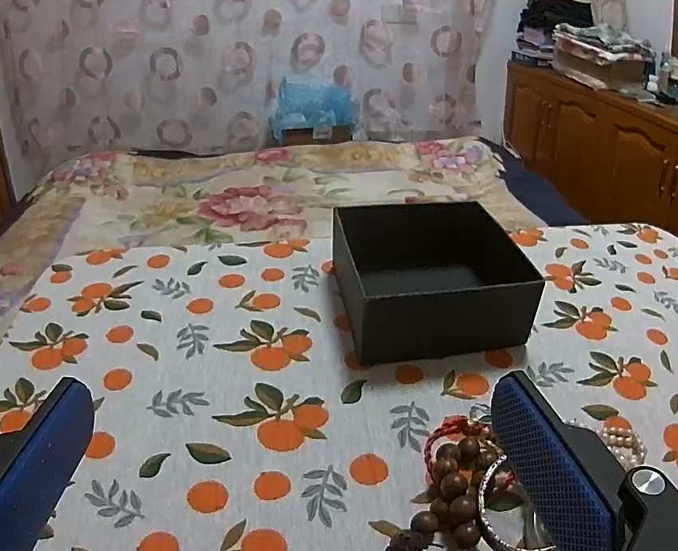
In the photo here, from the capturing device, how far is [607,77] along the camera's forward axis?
157.7 centimetres

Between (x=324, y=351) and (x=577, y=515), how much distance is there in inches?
10.71

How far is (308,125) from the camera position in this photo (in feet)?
6.76

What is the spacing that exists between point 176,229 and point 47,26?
57.39 inches

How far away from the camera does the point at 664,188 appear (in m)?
1.35

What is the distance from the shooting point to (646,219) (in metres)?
1.46

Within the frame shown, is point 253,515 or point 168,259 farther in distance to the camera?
point 168,259

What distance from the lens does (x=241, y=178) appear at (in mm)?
1376

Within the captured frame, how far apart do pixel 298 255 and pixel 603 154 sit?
5.451ft

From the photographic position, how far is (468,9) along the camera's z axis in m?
1.99

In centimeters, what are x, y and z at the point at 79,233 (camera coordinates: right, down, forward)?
(-58.2, -8.9, 99.8)

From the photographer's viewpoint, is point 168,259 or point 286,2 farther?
point 286,2

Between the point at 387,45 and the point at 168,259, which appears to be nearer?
the point at 168,259

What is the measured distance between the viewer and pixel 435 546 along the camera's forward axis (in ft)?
0.70

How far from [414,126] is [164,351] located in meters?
2.09

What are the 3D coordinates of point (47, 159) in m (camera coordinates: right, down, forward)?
(-1.382, -0.538, 2.003)

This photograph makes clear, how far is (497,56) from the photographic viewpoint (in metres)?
2.18

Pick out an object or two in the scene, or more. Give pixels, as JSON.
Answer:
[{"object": "wooden bead bracelet", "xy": [442, 512]}, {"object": "silver bangle", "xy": [505, 529]}]
